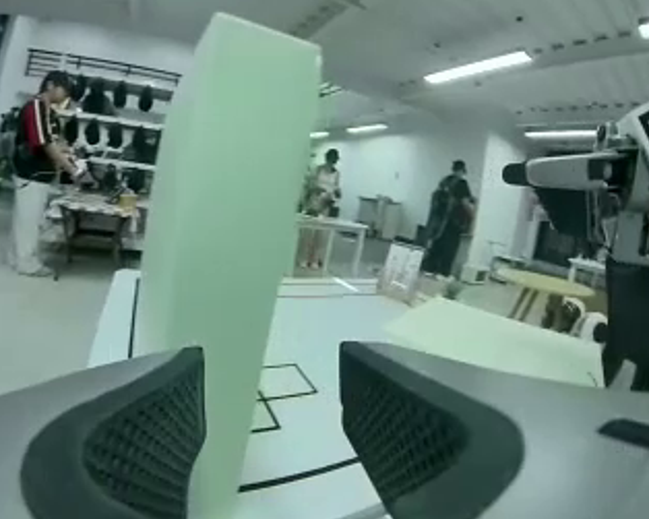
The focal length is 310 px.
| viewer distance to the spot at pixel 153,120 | 8.4 ft. |
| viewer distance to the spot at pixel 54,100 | 5.2 ft. |
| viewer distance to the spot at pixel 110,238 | 7.7 ft. |
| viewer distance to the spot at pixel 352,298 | 2.6 ft. |
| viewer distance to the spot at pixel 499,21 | 7.7 ft. |
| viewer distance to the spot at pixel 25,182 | 5.3 ft. |
